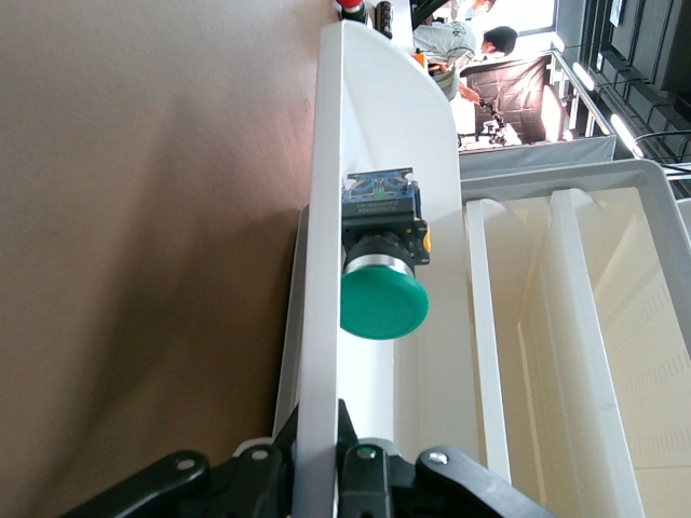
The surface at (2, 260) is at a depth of 5.3in.
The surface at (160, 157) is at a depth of 8.2in.
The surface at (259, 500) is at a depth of 3.6in.
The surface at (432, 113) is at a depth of 11.3in.
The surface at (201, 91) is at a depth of 9.5in.
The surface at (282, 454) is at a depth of 4.6in.
